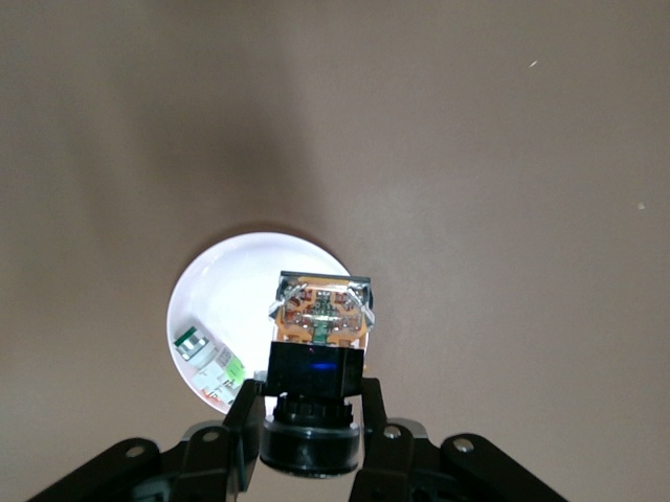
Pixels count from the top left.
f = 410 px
Determine the distance from the switch at (319, 315) to the plate at (236, 287). I need it in millimetres. Just the number.
247

How far does the camera sit from the switch at (319, 315) in millimetres? Just the number.
148

Work out how far pixel (379, 430) is from the camera's viewpoint. I need it in millimetres. Just the number.
117

Quick check: how far is pixel (637, 437) from pixel (142, 174) in millimetres? Just the number.
554

depth from camera for pixel (580, 465)
I need it in millimetres. Just the number.
420

How far away does the plate at (236, 287) sit from the point where this was shot in millimetres? Just the number.
379

